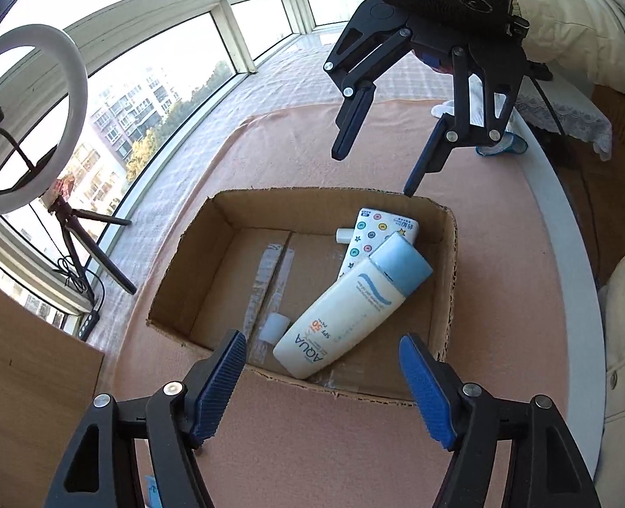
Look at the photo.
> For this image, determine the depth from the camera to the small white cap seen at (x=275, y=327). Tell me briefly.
About 23.6 centimeters from the camera.
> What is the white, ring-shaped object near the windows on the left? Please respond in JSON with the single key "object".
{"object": "ring light"}
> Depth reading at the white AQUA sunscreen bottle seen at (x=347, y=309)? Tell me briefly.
The depth is 19.3 centimeters.
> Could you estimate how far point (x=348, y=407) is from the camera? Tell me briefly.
Looks like 19.7 centimeters.
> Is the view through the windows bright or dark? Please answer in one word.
Bright
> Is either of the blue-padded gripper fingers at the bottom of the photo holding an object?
No, they are not holding anything.
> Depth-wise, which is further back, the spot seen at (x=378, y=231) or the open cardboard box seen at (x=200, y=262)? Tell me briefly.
I'd go with the open cardboard box.
